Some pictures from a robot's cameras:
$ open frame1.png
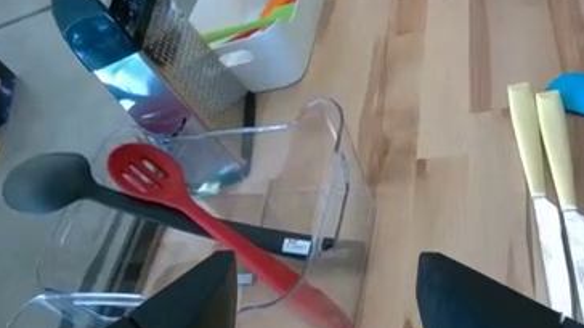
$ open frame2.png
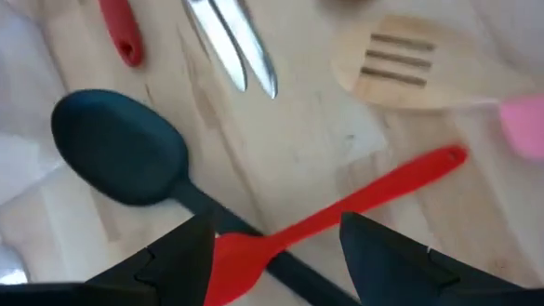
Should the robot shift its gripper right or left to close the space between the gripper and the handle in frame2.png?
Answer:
Left.
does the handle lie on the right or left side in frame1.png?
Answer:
Right.
